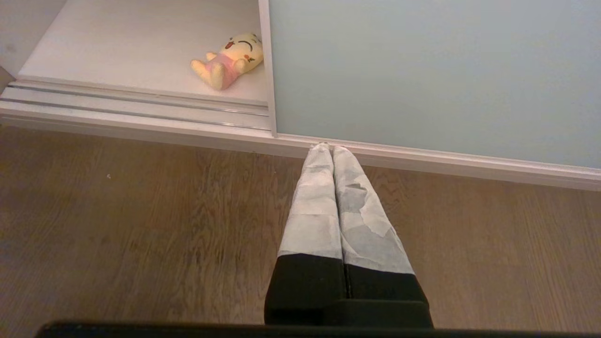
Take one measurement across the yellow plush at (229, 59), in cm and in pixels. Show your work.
Actual span ≈ 7.5 cm
Endpoints: (222, 47), (239, 75)
Apparent span = √((239 − 222)² + (75 − 47)²) = 33 px
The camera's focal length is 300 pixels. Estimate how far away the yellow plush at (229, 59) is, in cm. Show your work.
Depth = focal length × actual span / apparent span = 300 × 7.5 / 33 = 68.2 cm
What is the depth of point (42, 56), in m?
0.764
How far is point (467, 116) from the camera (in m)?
0.575
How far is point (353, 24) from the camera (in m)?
0.420
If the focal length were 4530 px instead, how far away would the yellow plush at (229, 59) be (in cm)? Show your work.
Depth = focal length × actual span / apparent span = 4530 × 7.5 / 33 = 1029.5 cm
